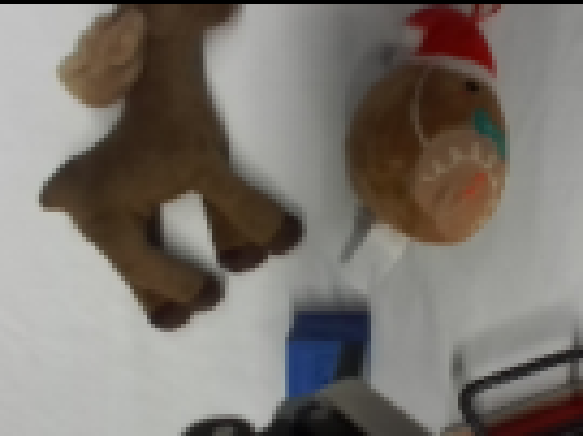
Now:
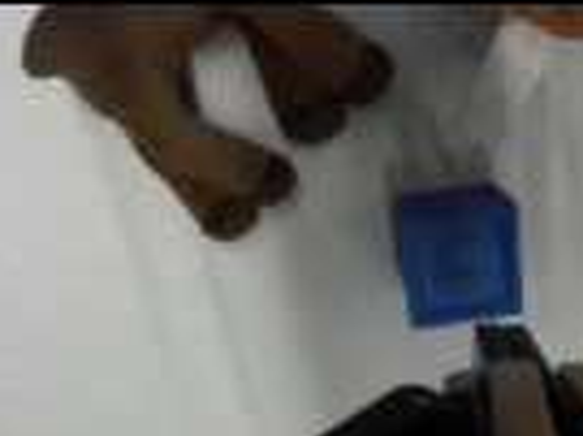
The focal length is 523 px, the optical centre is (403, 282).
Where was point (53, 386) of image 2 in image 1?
[7, 415]
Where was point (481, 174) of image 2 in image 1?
[361, 305]
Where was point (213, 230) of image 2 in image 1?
[156, 322]
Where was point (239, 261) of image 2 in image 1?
[172, 344]
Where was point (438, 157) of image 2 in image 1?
[331, 290]
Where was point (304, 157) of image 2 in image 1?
[231, 280]
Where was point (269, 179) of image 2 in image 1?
[203, 294]
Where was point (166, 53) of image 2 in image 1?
[142, 210]
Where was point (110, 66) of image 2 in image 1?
[101, 216]
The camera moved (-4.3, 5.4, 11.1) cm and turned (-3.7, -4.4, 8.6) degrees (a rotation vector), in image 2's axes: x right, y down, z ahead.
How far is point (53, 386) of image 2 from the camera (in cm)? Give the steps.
In image 1: (7, 415)
Lens distortion: small
Without the rotation = (7, 415) rotated by (3.7, 4.4, -8.6) degrees = (92, 425)
Parallax in x = 92 - 53 = 39 px
Pixels from centre = 92 - 403 = -311 px
Depth = (focal length * move right - pixels from centre * move ahead) / parallax = (523 * (-4.3) - (-311) * 11.1) / 39 = (-2248.9 - (-3452.1)) / 39 = 1203.2 / 39 = 30.9 cm
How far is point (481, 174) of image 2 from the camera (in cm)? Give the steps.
In image 1: (361, 305)
Lens distortion: small
Without the rotation = (361, 305) rotated by (3.7, 4.4, -8.6) degrees = (403, 274)
Parallax in y = 274 - 174 = 100 px
Pixels from centre = 274 - 282 = -8 px
Depth = (focal length * move down - pixels from centre * move ahead) / parallax = (523 * 5.4 - (-8) * 11.1) / 100 = (2824.2 - (-88.8)) / 100 = 2913 / 100 = 29.1 cm
